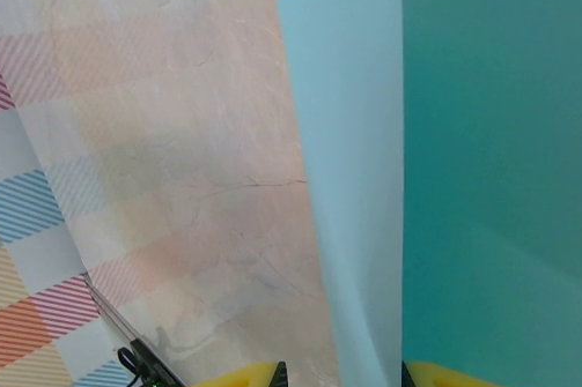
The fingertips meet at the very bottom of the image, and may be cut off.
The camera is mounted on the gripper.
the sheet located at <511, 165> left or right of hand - Right
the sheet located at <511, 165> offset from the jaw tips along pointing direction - 1 inch
